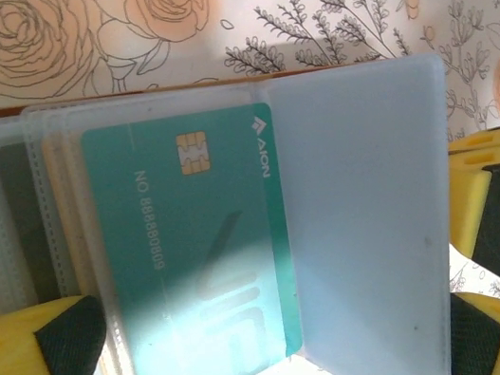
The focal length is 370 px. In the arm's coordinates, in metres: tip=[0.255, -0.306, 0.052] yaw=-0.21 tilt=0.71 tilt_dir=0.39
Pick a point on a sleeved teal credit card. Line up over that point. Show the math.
Sleeved teal credit card: pixel (192, 261)
Spot straight below the gripper: (229, 288)
Offset right in the image ≈ -0.012 m
Offset up in the image ≈ 0.011 m
Image right, in the arm's axes = (cos(yaw), sin(yaw)) = (cos(-0.21), sin(-0.21)) = (0.978, -0.208)
Image up, in the arm's axes = (-sin(yaw), cos(yaw)) = (0.208, 0.978)
Move = offset right × image right + offset up × image up = -0.012 × (0.978, -0.208) + 0.011 × (0.208, 0.978) = (-0.009, 0.013) m
Target = tip + move = (0.255, -0.306) + (-0.009, 0.013) = (0.246, -0.293) m
Distance to move = √((-0.009)² + 0.013²) = 0.016 m
Already lined up (within 0.02 m)? 0.016 < 0.02, so yes
